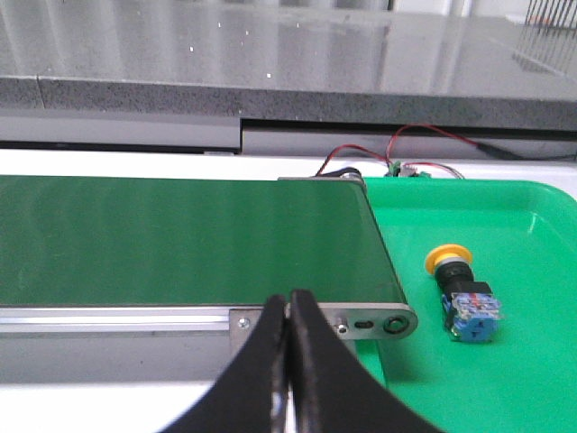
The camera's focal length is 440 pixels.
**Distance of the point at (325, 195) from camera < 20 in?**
yes

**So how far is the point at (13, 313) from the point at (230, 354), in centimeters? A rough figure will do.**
13 cm

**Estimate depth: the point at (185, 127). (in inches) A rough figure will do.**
20 in

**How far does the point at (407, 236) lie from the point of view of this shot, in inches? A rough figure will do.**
17 in

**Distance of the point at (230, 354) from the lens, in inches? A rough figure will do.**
11 in

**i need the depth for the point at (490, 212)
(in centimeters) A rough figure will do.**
46 cm

